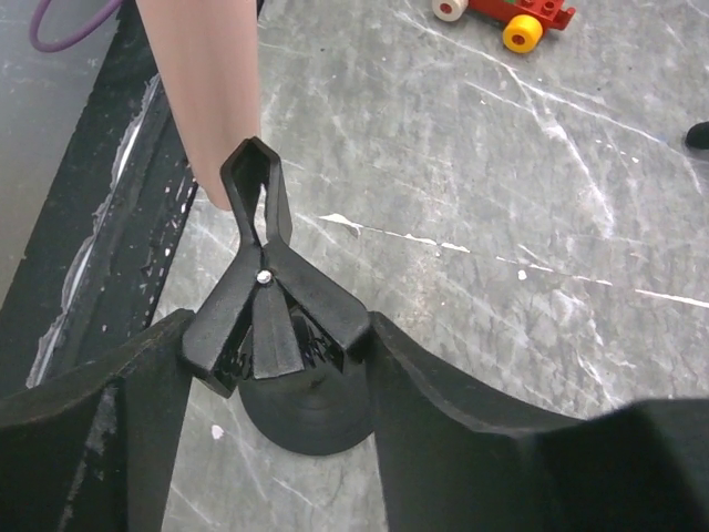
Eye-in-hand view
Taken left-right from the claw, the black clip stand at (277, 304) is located 0.1cm right.
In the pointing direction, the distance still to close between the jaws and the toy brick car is 29.6cm.
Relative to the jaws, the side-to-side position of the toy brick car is 18.4cm right.
